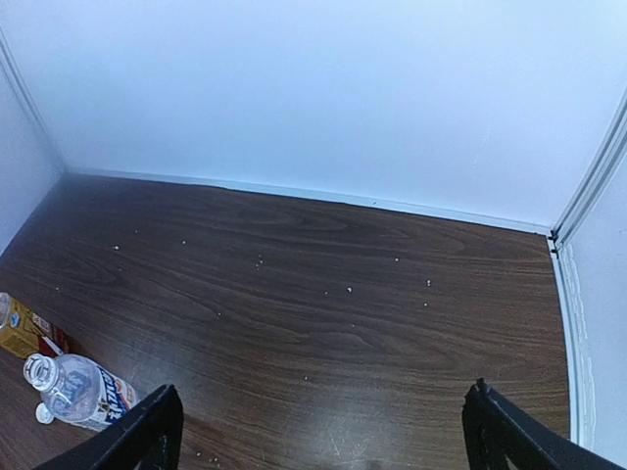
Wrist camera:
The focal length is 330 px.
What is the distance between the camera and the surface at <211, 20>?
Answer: about 388mm
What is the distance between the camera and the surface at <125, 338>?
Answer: about 408mm
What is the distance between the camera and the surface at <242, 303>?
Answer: about 443mm
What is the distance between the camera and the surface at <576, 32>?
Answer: about 273mm
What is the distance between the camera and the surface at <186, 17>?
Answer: about 388mm
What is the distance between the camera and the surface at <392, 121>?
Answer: about 455mm
